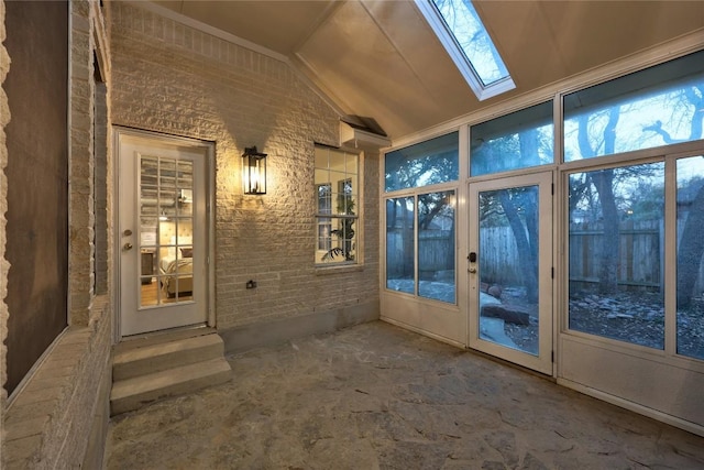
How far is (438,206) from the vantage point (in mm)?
4020

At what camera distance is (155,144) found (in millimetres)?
3141

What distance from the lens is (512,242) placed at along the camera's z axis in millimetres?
3217

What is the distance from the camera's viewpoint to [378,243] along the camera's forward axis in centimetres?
480

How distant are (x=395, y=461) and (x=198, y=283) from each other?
2.61 m

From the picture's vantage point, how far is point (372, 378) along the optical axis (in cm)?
294

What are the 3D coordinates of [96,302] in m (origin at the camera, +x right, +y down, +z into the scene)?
(-1.68, 0.44, 2.02)

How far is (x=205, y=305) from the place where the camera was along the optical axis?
11.2 feet

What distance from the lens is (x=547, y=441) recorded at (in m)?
2.07

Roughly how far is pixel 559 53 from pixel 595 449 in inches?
119

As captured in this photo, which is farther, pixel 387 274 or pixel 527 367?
pixel 387 274

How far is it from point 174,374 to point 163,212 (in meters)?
1.58

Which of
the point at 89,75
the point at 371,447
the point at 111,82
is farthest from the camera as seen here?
the point at 111,82

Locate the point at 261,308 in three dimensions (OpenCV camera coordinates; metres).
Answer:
(-1.08, 0.88, 3.65)

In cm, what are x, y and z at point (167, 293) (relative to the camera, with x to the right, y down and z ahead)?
(-193, 61, 322)

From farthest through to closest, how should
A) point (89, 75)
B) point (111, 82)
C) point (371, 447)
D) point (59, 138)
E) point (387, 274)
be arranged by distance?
point (387, 274) → point (111, 82) → point (371, 447) → point (89, 75) → point (59, 138)

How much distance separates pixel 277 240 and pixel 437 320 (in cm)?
227

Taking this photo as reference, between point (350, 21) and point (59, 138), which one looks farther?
point (350, 21)

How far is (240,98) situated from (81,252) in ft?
8.56

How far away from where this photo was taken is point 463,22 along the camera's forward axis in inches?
114

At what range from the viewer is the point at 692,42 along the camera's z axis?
217 centimetres

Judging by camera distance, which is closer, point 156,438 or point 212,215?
point 156,438

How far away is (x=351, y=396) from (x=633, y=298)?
2433mm
